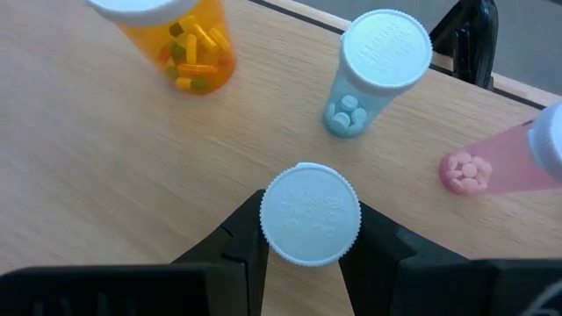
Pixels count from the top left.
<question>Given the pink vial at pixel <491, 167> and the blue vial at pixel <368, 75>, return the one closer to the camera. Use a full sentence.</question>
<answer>The nearer to the camera, of the pink vial at pixel <491, 167> and the blue vial at pixel <368, 75>, is the blue vial.</answer>
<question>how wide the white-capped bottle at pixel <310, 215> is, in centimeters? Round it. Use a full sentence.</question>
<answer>From the image, the width of the white-capped bottle at pixel <310, 215> is estimated at 3 cm.</answer>
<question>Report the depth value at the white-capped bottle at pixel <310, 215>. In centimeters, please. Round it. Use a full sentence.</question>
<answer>The depth at the white-capped bottle at pixel <310, 215> is 7 cm.</answer>
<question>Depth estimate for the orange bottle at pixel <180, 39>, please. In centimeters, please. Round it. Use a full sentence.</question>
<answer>The z-distance from the camera to the orange bottle at pixel <180, 39> is 10 cm.</answer>
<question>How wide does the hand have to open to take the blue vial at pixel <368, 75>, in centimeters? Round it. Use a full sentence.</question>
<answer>The blue vial at pixel <368, 75> has a width of 2 cm.</answer>
